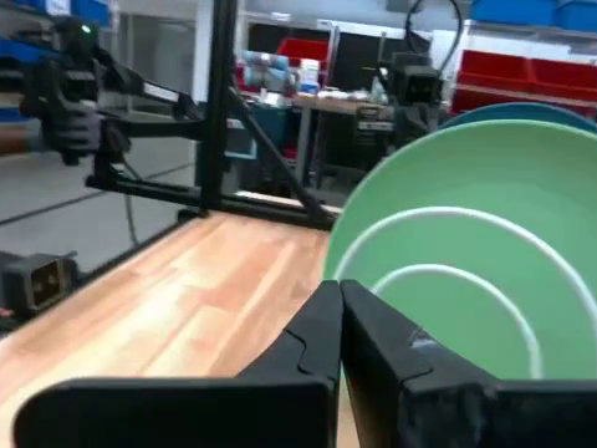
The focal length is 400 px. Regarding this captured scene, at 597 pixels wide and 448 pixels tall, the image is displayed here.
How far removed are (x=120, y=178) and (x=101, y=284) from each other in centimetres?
38.9

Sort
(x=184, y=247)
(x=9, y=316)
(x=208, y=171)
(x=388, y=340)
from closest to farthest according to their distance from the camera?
(x=388, y=340) < (x=9, y=316) < (x=184, y=247) < (x=208, y=171)

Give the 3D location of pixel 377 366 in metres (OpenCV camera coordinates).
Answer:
(0.014, 0.024, 0.069)

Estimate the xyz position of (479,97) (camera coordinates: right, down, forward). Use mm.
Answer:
(1419, -989, 3138)

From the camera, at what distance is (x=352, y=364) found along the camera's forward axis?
0.084m

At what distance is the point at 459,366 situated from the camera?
0.203 feet

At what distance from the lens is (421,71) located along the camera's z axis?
58.7cm

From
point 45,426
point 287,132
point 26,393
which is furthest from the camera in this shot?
point 287,132

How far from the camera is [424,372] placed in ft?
0.195

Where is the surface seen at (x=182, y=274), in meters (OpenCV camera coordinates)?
(-0.157, 0.068, 0.542)

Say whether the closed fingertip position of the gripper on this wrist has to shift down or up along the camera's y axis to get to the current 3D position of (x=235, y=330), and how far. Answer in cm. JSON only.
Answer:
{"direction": "down", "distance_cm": 9.5}

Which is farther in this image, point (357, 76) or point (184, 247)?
point (357, 76)

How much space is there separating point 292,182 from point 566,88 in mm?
3231

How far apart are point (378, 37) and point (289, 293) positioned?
3.404 m

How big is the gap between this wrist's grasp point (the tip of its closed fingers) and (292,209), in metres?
0.743

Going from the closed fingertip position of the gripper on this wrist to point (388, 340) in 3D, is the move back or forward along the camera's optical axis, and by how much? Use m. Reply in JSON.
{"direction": "back", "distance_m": 0.039}

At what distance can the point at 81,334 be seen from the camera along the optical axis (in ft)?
1.276

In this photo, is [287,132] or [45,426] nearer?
[45,426]

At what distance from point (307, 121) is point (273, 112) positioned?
267 millimetres

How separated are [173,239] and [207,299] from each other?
21.2 centimetres

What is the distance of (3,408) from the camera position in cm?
29.1

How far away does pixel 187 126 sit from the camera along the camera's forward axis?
2.527 ft

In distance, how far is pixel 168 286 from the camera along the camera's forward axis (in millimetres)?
506

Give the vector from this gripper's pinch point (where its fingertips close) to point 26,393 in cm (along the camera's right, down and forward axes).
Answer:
(-22.2, 11.3, 19.9)

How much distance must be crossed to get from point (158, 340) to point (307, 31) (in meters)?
3.663

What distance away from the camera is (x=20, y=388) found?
311mm

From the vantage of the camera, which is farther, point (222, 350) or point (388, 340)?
point (222, 350)
